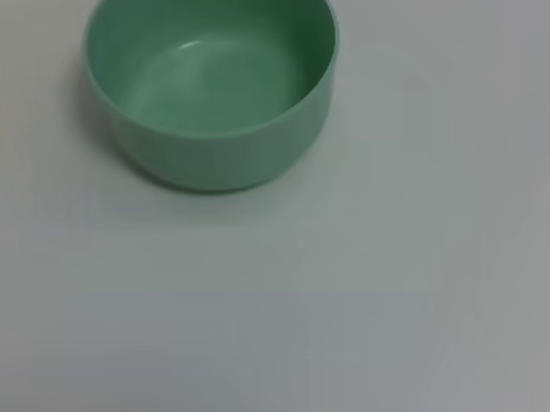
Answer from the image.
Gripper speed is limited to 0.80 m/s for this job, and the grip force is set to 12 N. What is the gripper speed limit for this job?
0.80 m/s

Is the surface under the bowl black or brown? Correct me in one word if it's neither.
White

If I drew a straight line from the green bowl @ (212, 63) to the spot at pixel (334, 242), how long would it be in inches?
4.5

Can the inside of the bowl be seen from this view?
Yes, it can.

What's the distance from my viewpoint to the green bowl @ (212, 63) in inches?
17.7

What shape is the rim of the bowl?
Round

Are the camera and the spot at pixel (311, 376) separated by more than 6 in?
yep

